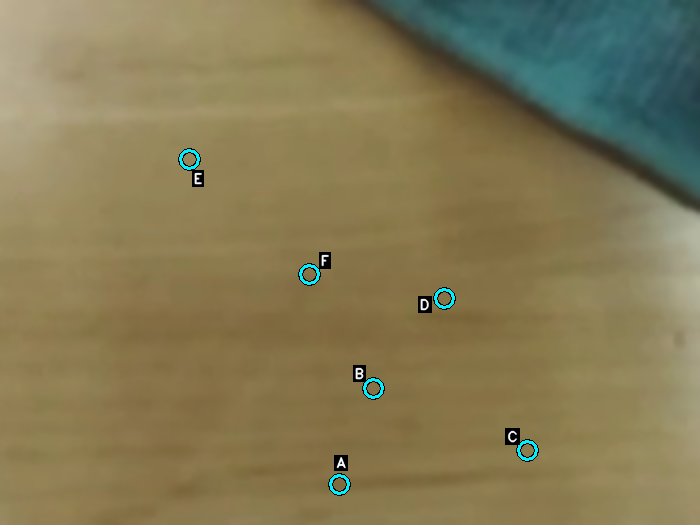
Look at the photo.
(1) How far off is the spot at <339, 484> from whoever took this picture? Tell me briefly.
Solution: It's 5.8 inches away.
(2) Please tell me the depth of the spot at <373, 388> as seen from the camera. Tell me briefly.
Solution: 5.9 inches or so.
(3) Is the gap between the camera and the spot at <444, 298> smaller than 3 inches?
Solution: No.
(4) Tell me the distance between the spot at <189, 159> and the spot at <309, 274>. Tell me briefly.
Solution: Just about 0.8 inches.
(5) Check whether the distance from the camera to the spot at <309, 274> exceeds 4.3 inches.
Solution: Yes.
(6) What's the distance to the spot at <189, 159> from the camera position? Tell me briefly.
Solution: Its depth is about 6.0 inches.
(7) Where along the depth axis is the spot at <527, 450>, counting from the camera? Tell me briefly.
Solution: The camera is 5.9 inches from the spot at <527, 450>.
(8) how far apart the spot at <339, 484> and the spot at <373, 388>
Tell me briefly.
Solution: It's about 0.4 inches.
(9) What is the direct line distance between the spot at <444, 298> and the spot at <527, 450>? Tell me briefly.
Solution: I'd say 0.8 inches.
